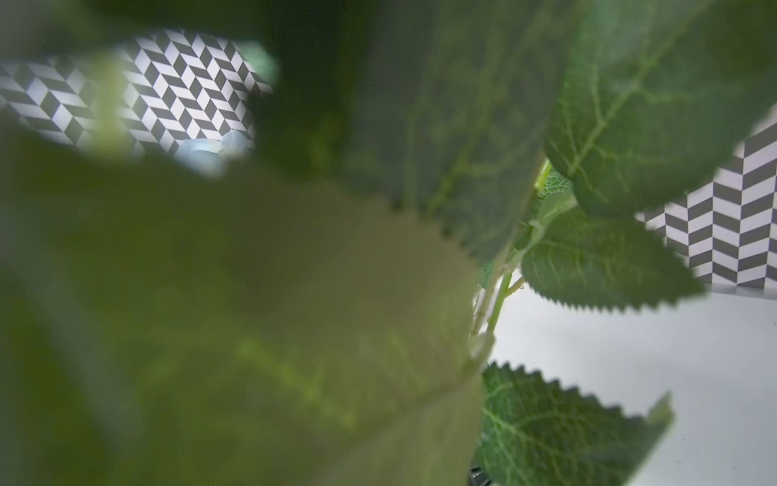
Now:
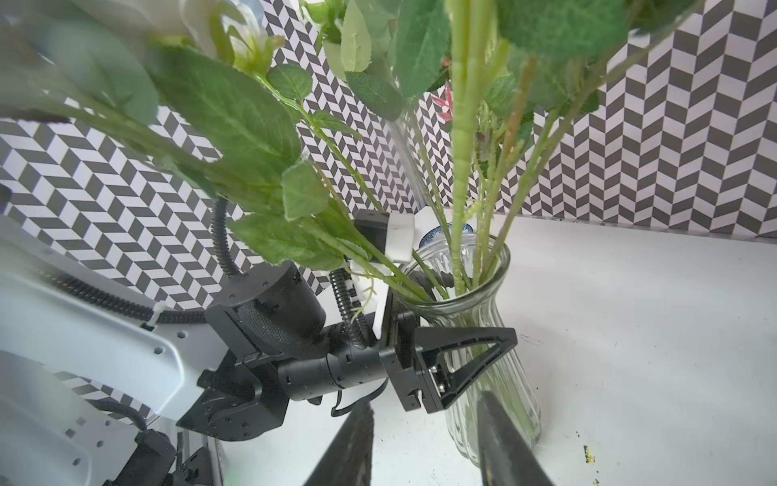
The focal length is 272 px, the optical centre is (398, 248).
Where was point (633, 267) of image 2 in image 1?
[658, 328]
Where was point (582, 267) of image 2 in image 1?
[599, 327]
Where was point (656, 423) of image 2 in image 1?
out of view
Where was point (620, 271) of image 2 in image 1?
[642, 334]
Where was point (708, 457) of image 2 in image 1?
out of view
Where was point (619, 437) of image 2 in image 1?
out of view
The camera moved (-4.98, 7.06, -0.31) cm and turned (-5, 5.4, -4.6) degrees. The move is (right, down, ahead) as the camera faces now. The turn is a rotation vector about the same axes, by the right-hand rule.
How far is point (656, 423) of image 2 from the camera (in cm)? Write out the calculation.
Match in image 1: out of view, so can't triangulate
Depth: about 27.0 cm
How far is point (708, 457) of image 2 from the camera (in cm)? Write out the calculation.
Match in image 1: out of view, so can't triangulate
Depth: about 24.1 cm
